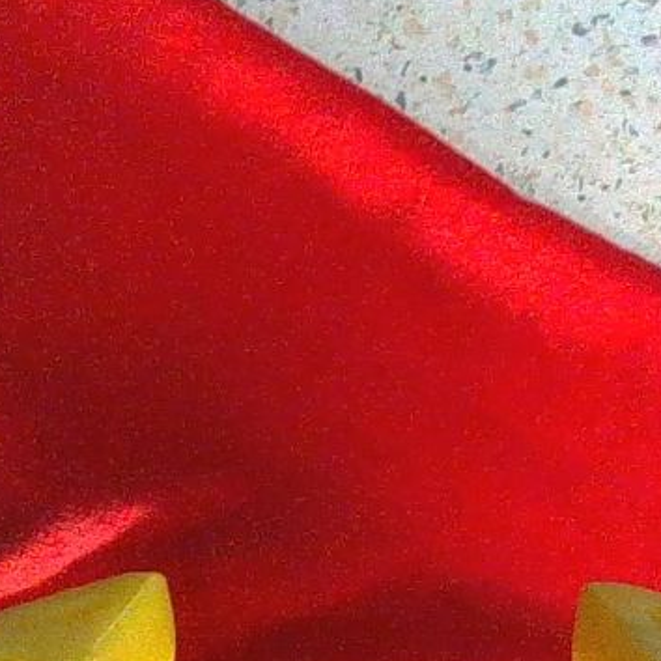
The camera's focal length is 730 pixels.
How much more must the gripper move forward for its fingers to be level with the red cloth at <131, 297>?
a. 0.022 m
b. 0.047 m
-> b.
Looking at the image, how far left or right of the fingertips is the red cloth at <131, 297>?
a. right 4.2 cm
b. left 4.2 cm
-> b.
